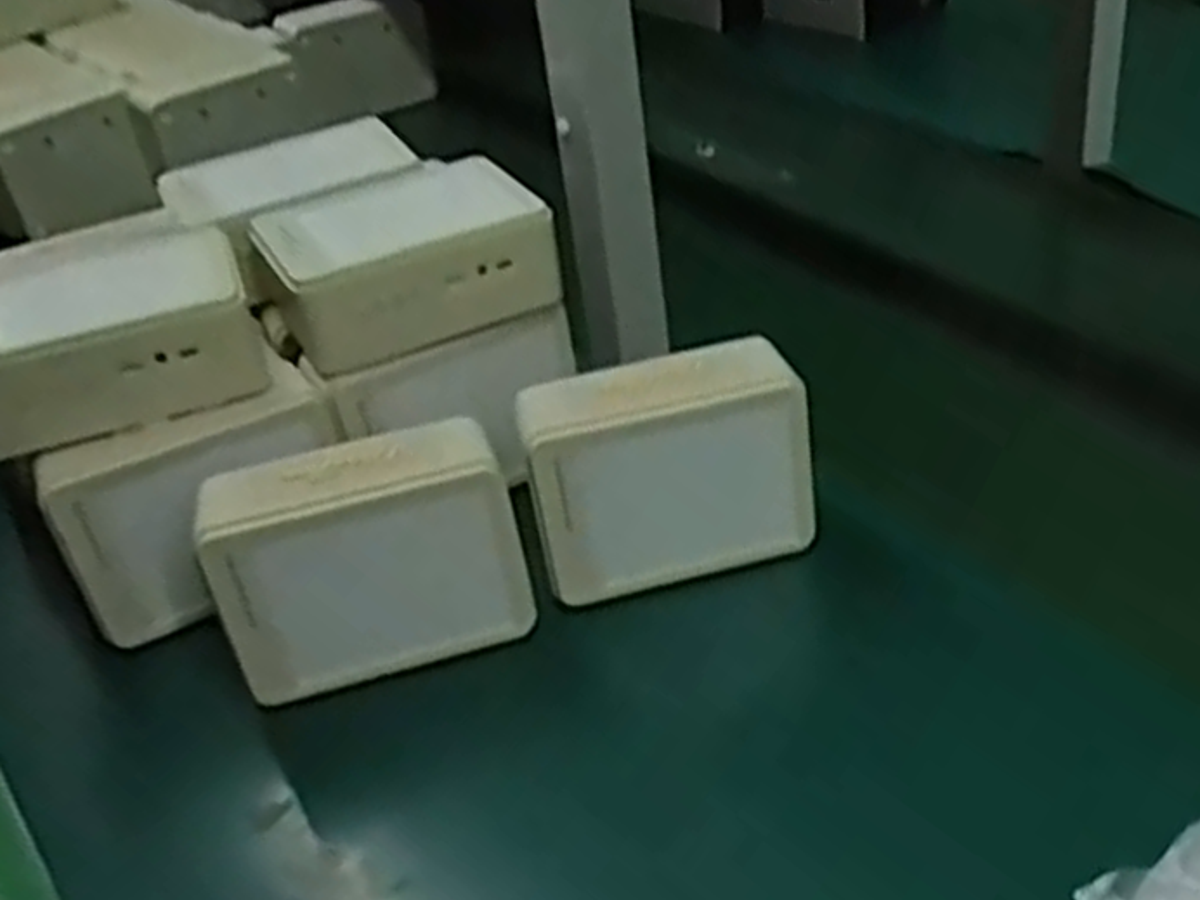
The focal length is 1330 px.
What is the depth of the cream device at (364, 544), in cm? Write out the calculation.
Opposite edges: (211, 598), (515, 518)
Actual size ≈ 15.3 cm
Size in the image = √((515 - 211)² + (598 - 518)²) = 314 px
Distance from the camera = focal length · actual size / size in the image = 1330 · 15.3 / 314 = 64.8 cm
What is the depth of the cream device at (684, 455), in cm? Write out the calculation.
Opposite edges: (533, 503), (811, 436)
Actual size ≈ 14.5 cm
Size in the image = √((811 - 533)² + (503 - 436)²) = 286 px
Distance from the camera = focal length · actual size / size in the image = 1330 · 14.5 / 286 = 67.4 cm
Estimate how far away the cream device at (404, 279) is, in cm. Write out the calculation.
Opposite edges: (268, 297), (550, 209)
Actual size ≈ 16.3 cm
Size in the image = √((550 - 268)² + (297 - 209)²) = 295 px
Distance from the camera = focal length · actual size / size in the image = 1330 · 16.3 / 295 = 73.5 cm
